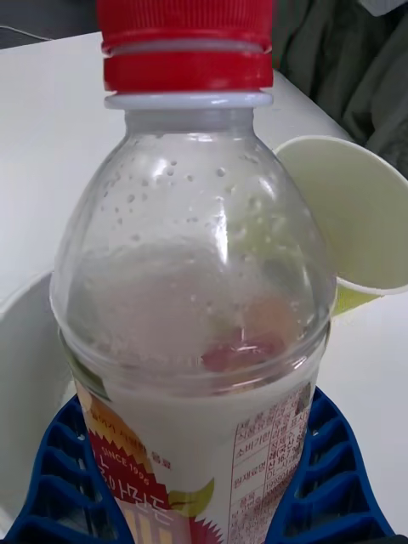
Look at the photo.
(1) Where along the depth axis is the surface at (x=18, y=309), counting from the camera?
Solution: about 24cm
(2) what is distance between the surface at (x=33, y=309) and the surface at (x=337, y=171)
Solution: about 37cm
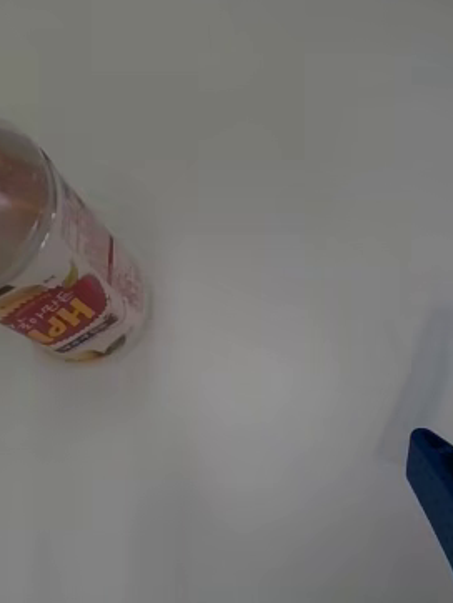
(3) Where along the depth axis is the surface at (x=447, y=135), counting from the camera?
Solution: about 36cm
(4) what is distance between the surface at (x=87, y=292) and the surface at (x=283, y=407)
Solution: about 12cm
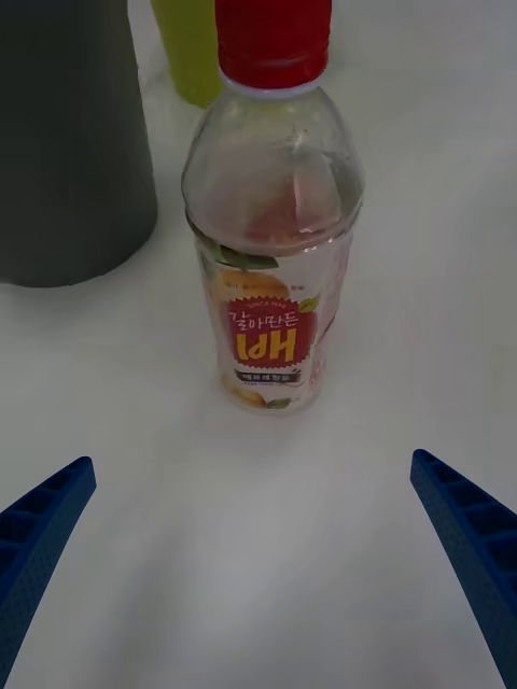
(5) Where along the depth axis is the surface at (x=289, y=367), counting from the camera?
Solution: about 22cm
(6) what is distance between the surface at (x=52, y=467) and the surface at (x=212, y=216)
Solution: about 20cm
